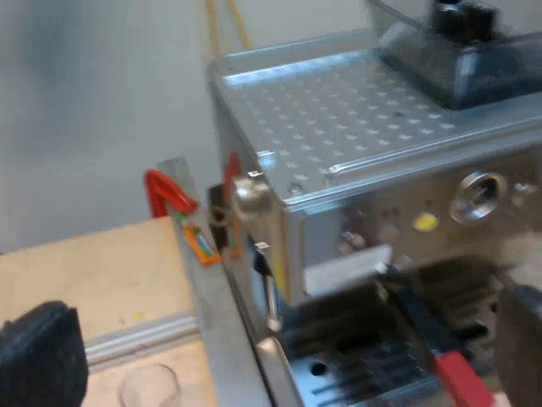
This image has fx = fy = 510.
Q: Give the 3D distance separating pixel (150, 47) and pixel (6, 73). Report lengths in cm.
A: about 28.8 cm
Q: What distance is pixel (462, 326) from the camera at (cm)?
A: about 57.2 cm
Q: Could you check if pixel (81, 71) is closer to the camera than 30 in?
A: no
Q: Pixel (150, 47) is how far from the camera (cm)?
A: about 108.9 cm
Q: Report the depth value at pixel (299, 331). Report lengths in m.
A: about 0.580 m
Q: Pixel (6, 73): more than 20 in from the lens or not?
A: yes
